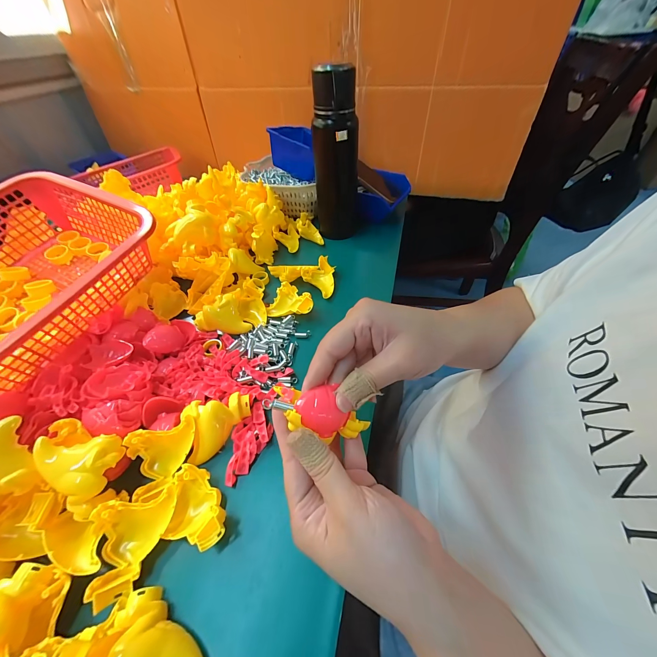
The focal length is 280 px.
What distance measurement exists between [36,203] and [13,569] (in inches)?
15.63

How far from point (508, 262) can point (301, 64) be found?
0.84 meters

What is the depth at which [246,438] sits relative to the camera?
10.77 inches

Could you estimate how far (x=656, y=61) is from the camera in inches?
21.87

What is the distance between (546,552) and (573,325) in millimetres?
167

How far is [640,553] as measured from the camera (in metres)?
0.14

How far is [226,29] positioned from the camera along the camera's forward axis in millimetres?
519

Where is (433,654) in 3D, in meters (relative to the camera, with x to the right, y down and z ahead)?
(0.054, 0.168, 0.142)

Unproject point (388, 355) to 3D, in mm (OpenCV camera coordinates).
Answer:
(43, 19, 198)

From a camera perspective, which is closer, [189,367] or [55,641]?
[55,641]

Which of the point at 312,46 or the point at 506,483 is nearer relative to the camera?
the point at 506,483

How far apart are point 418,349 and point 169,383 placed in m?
0.28

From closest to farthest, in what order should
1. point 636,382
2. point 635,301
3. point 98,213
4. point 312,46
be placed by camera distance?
point 636,382, point 635,301, point 98,213, point 312,46

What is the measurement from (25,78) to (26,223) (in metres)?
0.57

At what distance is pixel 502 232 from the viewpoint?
4.380ft

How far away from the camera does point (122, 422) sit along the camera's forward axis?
0.857 feet

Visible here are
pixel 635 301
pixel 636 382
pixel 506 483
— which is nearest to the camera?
pixel 636 382

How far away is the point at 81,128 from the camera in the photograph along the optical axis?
2.327 feet

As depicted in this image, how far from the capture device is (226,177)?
0.54m

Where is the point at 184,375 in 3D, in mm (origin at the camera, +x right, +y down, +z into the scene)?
(-166, 54, 319)

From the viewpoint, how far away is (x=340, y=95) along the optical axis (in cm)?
40.9

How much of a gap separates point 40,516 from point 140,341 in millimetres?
177

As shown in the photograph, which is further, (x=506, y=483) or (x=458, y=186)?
(x=458, y=186)
